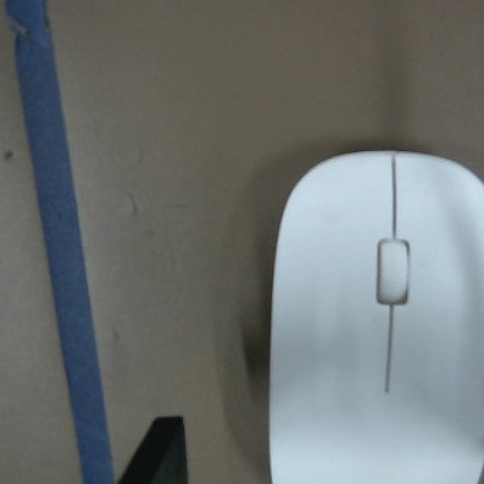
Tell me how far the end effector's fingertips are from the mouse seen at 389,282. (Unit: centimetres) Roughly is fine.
around 5 centimetres
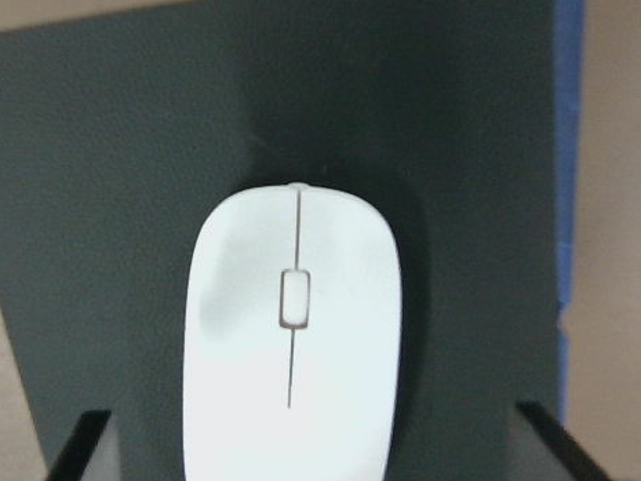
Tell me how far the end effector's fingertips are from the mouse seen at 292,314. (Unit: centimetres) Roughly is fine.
around 3 centimetres
